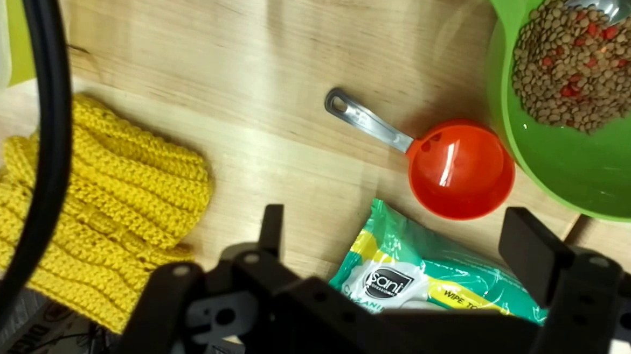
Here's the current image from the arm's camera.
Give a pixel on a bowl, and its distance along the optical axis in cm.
x=602, y=171, 29 cm

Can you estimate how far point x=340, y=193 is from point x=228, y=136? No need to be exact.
11 cm

